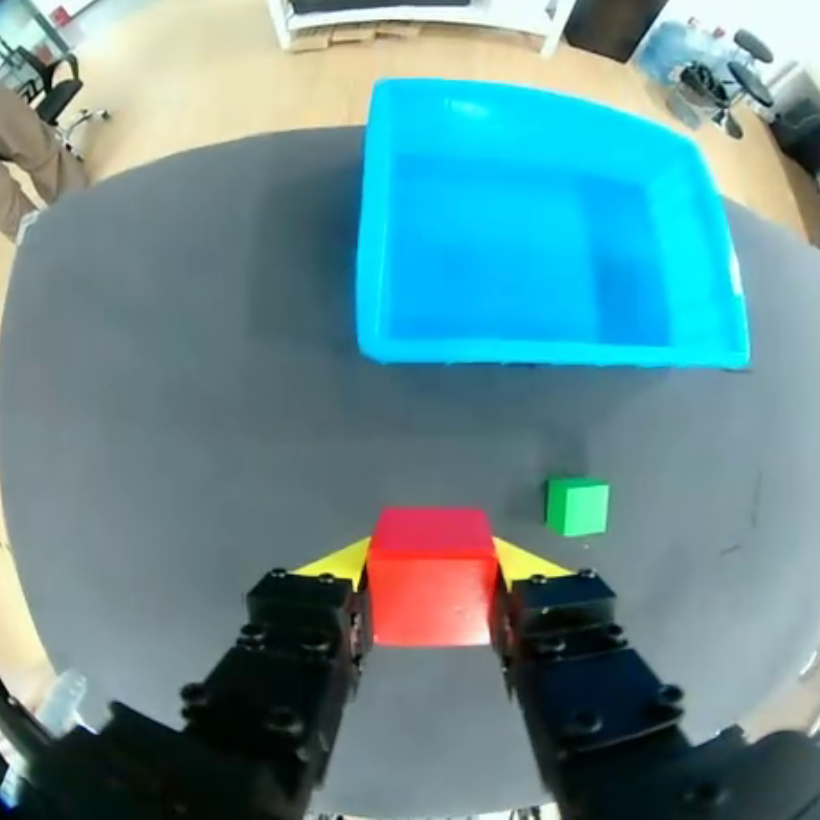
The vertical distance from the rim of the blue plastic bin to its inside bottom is 0.069 m.
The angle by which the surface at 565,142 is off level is 86°.
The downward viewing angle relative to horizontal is 89°.
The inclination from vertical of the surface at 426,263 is 87°.
